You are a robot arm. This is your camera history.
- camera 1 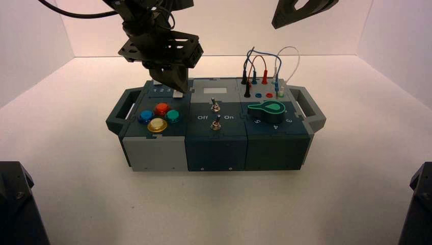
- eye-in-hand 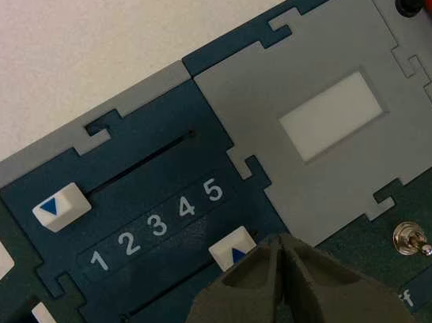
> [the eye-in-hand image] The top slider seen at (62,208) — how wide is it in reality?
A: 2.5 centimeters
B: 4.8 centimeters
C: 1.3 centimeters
C: 1.3 centimeters
